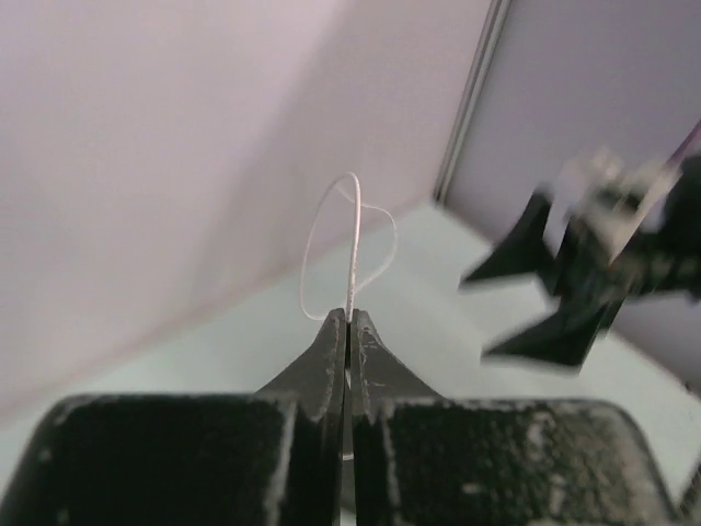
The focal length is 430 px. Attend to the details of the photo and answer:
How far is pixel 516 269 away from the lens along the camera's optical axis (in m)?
0.43

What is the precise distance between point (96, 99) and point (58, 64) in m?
0.04

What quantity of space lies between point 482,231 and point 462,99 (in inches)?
12.65

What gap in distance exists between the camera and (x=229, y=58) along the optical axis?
1.691 ft

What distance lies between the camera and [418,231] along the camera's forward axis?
38.52 inches

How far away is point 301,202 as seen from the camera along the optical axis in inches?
30.14

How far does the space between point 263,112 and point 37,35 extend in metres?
0.27

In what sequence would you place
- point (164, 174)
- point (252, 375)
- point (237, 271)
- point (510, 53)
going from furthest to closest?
point (510, 53) > point (237, 271) > point (252, 375) > point (164, 174)

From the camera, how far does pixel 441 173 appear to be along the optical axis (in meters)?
1.06

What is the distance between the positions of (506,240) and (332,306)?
0.44 metres

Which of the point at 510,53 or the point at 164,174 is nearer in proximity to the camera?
the point at 164,174

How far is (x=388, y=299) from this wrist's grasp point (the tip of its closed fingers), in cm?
68.8

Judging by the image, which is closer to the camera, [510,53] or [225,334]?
[225,334]

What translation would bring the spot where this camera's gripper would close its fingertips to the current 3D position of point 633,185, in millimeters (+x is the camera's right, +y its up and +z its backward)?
(199, 75, -150)

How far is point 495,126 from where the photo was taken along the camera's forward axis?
0.92m

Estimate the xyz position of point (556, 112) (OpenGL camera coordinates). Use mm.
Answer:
(386, 293, -808)

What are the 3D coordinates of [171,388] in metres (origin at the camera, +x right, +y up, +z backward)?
(-0.286, -0.191, -0.665)

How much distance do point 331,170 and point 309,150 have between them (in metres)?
0.08

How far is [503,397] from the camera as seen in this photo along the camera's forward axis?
71.9 cm

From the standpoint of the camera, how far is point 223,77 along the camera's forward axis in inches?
20.65

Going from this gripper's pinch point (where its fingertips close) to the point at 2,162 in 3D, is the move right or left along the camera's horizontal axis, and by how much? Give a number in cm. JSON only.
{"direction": "left", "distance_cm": 34.9}

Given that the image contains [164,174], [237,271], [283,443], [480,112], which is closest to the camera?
[283,443]

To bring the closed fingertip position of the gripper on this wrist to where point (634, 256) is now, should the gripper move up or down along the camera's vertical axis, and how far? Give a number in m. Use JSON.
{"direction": "up", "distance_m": 0.025}

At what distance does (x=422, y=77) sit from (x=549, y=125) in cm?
27.0

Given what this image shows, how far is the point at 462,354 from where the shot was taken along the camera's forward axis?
766 mm

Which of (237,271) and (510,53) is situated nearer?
(237,271)

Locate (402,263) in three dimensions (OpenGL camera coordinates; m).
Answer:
(0.102, 0.006, -0.904)
